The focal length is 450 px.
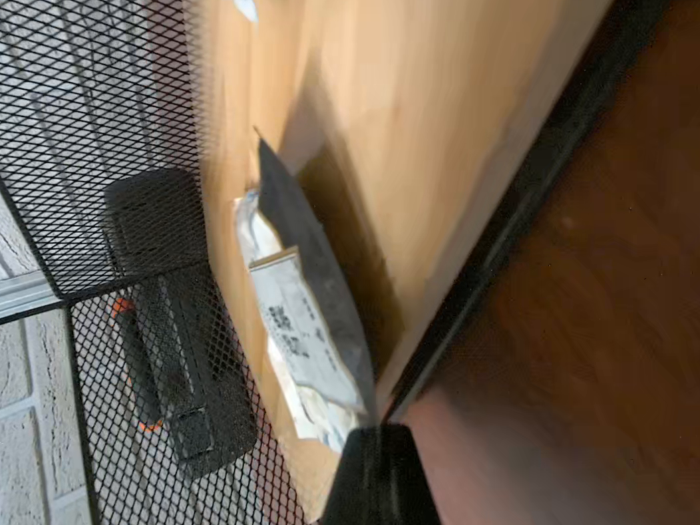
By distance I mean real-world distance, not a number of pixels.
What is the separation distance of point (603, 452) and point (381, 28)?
6.4 cm

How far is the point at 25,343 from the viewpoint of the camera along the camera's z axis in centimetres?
61.9

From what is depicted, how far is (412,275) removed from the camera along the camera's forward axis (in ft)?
0.265

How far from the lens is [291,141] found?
103 millimetres

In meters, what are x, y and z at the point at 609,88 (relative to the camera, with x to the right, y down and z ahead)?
(0.028, -0.018, 0.045)

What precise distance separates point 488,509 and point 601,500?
0.114 ft

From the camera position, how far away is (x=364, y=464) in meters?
0.084

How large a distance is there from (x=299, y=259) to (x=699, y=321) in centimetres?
6.7

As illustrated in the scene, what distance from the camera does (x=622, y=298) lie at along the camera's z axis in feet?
0.178

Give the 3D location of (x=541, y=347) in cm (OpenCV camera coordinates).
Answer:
(3.0, 1.2, 7.0)

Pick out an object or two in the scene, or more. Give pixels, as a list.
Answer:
- white-labelled tea bag [302,335]

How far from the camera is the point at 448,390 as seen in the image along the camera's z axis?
0.098 metres

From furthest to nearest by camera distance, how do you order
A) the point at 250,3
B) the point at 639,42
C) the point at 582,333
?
the point at 250,3, the point at 582,333, the point at 639,42

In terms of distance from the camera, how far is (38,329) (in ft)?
2.065

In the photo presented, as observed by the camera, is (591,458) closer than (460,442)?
Yes

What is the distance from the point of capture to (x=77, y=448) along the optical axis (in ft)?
1.885

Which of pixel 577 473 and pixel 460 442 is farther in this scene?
pixel 460 442

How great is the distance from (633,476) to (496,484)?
36mm
